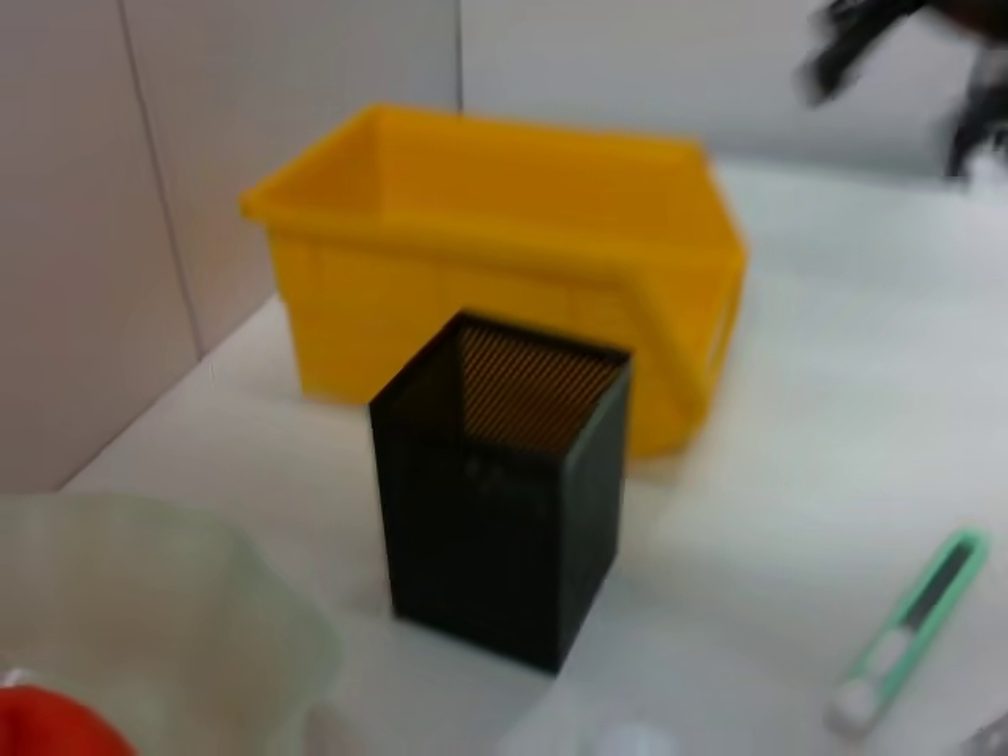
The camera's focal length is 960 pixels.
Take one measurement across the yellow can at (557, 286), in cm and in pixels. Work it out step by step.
Actual size ≈ 23.8 cm
Edges: (271, 253), (738, 308)
Size in pixels = √((738 - 271)² + (308 - 253)²) = 470 px
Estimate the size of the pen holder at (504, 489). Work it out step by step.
Actual size ≈ 12.2 cm
Edges: (454, 637), (529, 327)
Size in pixels = √((529 - 454)² + (637 - 327)²) = 319 px
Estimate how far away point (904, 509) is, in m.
0.435
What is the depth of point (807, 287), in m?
0.603
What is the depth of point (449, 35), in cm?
78.7
